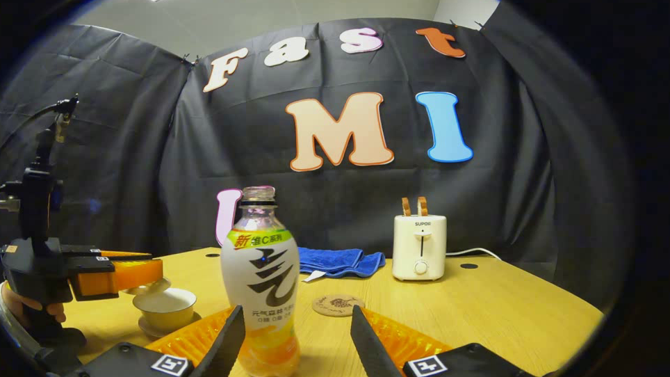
Estimate the true distance between the spot at pixel (221, 330) and the spot at pixel (382, 292). I need it in centimetres. Digits only. Answer: 39.8
From the camera's point of view, is the spot at pixel (232, 106) or the spot at pixel (178, 256) farther away? Answer: spot at pixel (232, 106)
the spot at pixel (437, 227) further than 30 cm from cam
Answer yes or no. Answer: yes
Between the spot at pixel (178, 256) and the spot at pixel (347, 223), how far is it? I need it in centimetres. Digits only. Answer: 66.1
From the spot at pixel (232, 106), how far is the spot at pixel (437, 227)? I need it in centimetres. Digits only. Answer: 105.9
What distance is the spot at pixel (221, 330) from the camera at? I need it in centimetres. Digits only. Answer: 8.6
